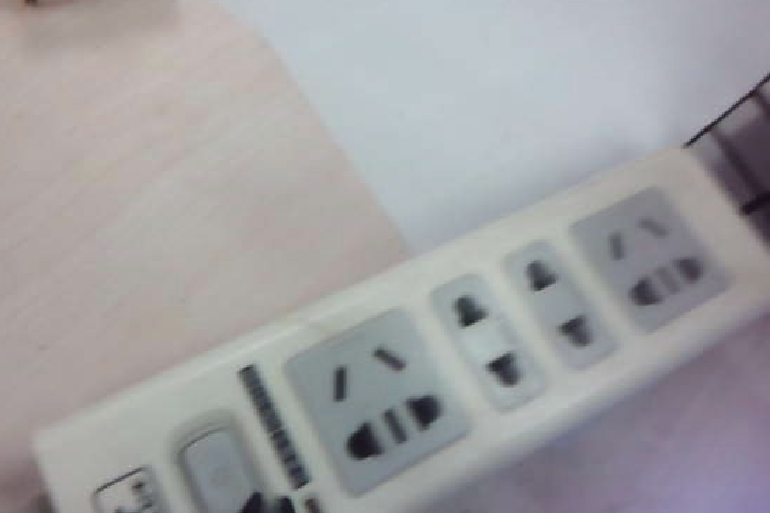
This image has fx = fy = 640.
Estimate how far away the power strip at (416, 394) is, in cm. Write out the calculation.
Real size ≈ 5.2 cm
Edge pixels: (366, 283), (459, 488)
Size in the image = √((459 - 366)² + (488 - 283)²) = 225 px
Depth = focal length × real size / size in the image = 640 × 5.2 / 225 = 14.8 cm
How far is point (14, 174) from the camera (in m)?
0.197
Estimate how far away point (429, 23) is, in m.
0.245
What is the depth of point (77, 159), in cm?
20.2
